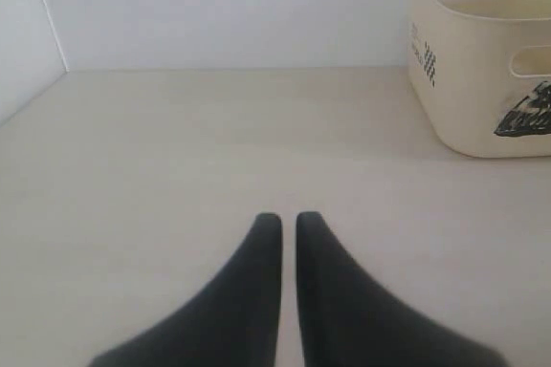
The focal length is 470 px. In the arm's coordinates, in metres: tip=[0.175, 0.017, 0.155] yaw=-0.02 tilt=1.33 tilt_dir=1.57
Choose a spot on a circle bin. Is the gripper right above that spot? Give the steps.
Circle bin: pixel (503, 43)
Where the gripper would land: below the picture
Error right in the picture ≈ 0.164 m
Error up in the picture ≈ 0.272 m
Picture right, in the arm's axes = (cos(yaw), sin(yaw)) = (cos(-0.02), sin(-0.02)) = (1.000, -0.020)
Picture up, in the arm's axes = (-sin(yaw), cos(yaw)) = (0.020, 1.000)
Move = error right · picture right + error up · picture up = 0.164 · (1.000, -0.020) + 0.272 · (0.020, 1.000) = (0.169, 0.269) m
Goal = tip + move = (0.175, 0.017) + (0.169, 0.269) = (0.344, 0.286) m
Distance to move = √(0.169² + 0.269²) = 0.318 m
Lined up (within 0.02 m)? 0.318 ≥ 0.02, so no
